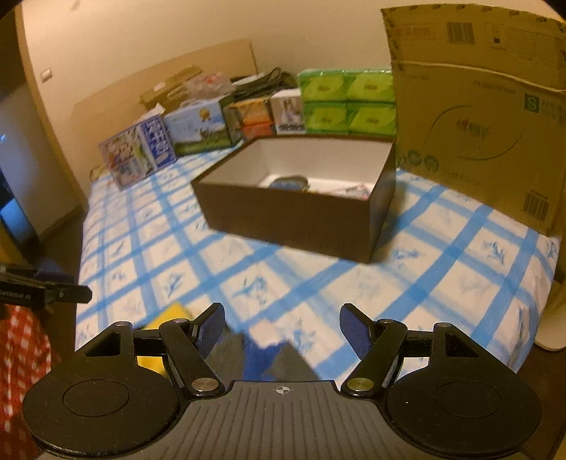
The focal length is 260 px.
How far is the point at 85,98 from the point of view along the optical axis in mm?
1151

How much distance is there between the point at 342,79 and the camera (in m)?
0.55

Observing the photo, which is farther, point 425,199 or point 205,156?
point 205,156

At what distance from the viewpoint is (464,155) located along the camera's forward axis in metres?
0.42

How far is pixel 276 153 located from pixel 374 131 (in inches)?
10.02

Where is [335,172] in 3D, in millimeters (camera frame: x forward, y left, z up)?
(586, -121, 167)

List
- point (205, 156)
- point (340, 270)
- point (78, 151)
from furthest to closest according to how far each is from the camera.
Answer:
point (78, 151), point (205, 156), point (340, 270)

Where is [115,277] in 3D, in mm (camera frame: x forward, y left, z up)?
(496, 369, -72)

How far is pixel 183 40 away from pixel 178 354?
2038mm

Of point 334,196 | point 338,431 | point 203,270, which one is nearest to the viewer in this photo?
point 338,431

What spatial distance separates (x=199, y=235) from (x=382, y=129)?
49.6cm

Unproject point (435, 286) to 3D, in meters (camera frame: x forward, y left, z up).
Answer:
(0.330, -0.217, -0.059)

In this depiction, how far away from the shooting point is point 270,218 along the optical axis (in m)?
0.43

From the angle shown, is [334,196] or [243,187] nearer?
[334,196]

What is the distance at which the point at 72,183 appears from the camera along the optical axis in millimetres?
1387

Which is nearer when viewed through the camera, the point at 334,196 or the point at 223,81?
the point at 334,196

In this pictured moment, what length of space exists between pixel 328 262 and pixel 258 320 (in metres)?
0.14

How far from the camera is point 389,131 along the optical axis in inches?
22.20

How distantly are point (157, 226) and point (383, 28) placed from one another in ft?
3.86

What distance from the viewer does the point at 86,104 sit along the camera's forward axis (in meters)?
1.17

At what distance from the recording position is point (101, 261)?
55.7cm

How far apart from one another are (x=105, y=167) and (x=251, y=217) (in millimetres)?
1415

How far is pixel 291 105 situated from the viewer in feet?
2.33
